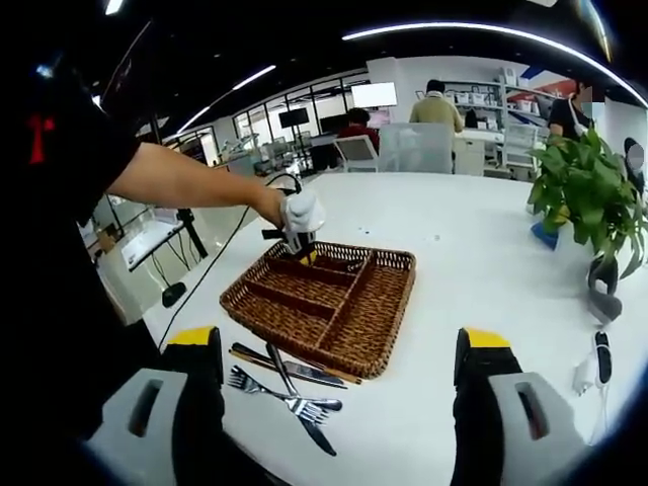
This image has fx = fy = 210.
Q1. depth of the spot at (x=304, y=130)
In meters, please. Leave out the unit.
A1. 5.662

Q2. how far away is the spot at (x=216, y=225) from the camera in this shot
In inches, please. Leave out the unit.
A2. 128.6

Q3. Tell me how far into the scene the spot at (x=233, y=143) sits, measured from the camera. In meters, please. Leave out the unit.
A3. 5.206

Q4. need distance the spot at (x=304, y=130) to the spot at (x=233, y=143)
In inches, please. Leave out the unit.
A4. 83.1

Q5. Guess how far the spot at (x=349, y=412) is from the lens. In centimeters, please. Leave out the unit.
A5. 21.9

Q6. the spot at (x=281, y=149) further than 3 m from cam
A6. yes

